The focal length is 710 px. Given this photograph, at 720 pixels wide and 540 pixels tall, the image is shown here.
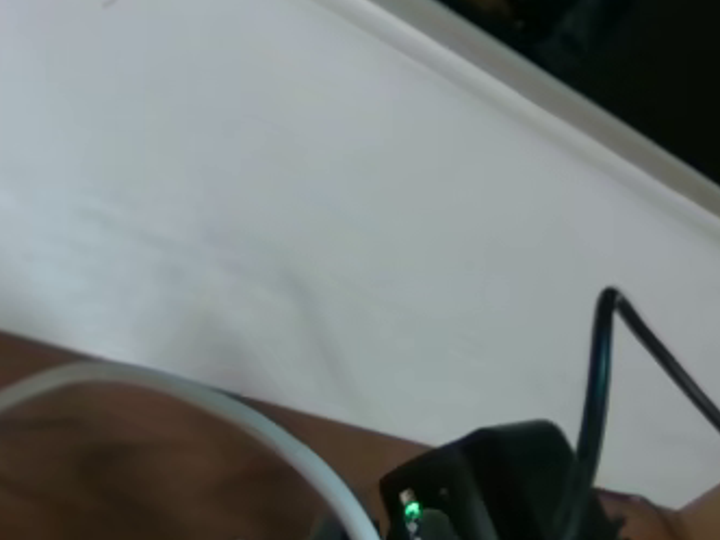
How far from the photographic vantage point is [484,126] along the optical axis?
1.622 ft

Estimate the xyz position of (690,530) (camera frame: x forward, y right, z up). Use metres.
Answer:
(0.929, 0.454, -0.357)

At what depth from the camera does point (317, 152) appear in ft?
1.612

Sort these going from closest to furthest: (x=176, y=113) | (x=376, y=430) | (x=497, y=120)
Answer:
(x=176, y=113)
(x=497, y=120)
(x=376, y=430)

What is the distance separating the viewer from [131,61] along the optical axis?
432 mm

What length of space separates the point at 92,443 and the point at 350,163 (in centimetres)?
29.0

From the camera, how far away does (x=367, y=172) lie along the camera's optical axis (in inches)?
19.98

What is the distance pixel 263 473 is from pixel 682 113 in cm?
52.7

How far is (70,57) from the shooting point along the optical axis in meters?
0.425

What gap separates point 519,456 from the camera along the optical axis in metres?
0.217

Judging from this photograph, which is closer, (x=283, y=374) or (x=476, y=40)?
(x=476, y=40)

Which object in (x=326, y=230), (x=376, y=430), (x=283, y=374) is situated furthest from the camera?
(x=376, y=430)

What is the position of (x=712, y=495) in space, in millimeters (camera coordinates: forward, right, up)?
(920, 478, -306)

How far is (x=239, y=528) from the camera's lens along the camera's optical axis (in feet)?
1.841

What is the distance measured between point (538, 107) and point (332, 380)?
0.312 metres

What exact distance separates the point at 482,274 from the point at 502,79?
0.568 feet

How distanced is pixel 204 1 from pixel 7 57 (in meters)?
0.121

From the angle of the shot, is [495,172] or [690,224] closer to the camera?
[495,172]

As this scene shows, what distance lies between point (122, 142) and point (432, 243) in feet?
0.787

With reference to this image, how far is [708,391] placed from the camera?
29.86 inches

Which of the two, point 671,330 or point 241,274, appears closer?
point 241,274

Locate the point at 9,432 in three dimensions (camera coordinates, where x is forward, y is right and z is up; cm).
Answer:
(51.1, -25.3, -11.8)

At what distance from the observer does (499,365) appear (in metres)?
0.677
